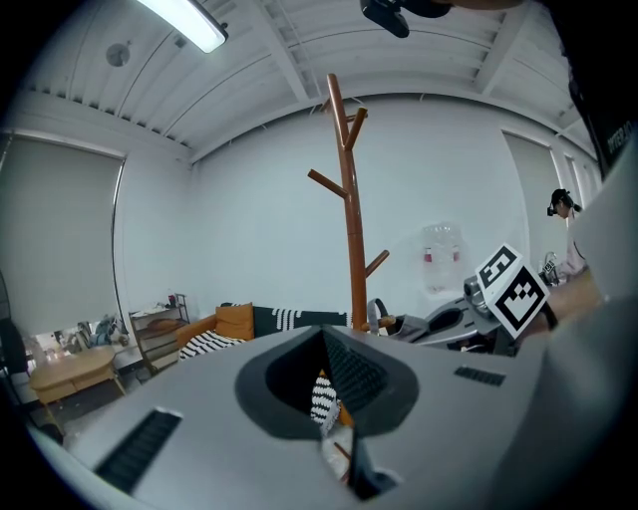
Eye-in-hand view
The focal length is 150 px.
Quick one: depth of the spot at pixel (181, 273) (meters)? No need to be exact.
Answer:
around 1.65 meters
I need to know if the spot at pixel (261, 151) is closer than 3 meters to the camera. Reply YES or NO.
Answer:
YES
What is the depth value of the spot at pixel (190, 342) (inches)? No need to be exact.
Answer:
around 43 inches
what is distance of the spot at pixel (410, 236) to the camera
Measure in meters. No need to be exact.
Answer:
around 1.10 meters
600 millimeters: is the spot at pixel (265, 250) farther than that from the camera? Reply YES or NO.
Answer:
YES
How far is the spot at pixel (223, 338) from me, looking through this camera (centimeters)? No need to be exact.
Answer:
around 128 centimeters
